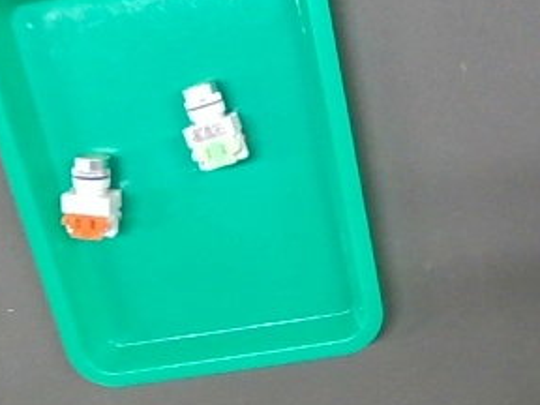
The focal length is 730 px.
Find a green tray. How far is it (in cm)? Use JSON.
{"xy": [239, 269], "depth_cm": 59.9}
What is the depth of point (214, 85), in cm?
54.8
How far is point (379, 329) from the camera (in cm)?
58.4
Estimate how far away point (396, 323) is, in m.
0.612
